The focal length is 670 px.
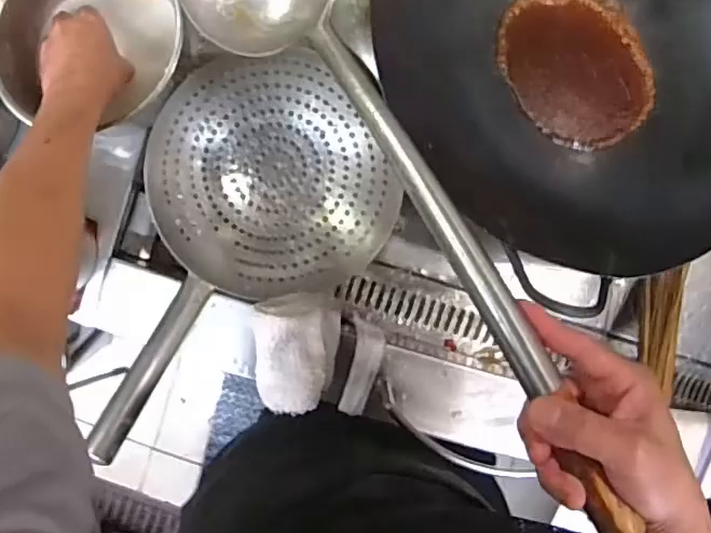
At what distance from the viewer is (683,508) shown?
1.135ft

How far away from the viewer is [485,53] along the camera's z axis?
612 millimetres

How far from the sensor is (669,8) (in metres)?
0.612

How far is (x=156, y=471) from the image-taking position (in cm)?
147.2

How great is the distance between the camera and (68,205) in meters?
0.394

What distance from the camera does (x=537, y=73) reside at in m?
0.625

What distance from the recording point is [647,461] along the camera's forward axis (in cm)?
33.6

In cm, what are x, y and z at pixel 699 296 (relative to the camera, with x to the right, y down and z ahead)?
(43.5, 4.5, 75.7)

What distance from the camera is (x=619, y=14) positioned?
0.632m

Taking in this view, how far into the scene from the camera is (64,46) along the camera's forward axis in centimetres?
49.4
